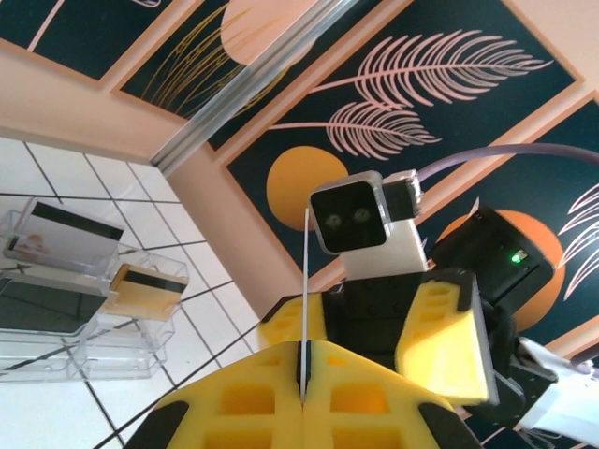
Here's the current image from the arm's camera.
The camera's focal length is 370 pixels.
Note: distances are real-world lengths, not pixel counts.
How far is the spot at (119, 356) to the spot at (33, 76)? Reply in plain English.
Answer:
Roughly 380 mm in a straight line.
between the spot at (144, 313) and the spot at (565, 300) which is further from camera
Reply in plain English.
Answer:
That's the spot at (565, 300).
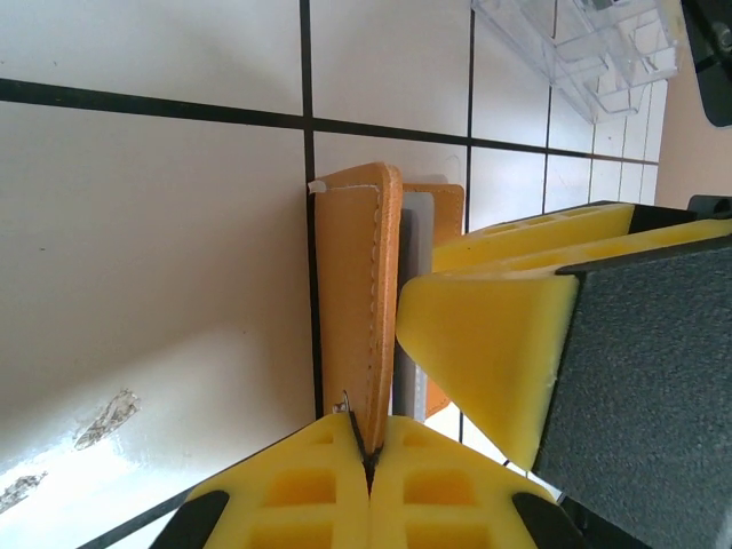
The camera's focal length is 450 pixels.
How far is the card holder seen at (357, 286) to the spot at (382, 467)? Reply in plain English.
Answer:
Roughly 36 mm in a straight line.
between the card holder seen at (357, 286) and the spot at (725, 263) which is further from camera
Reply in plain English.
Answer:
That's the card holder seen at (357, 286).
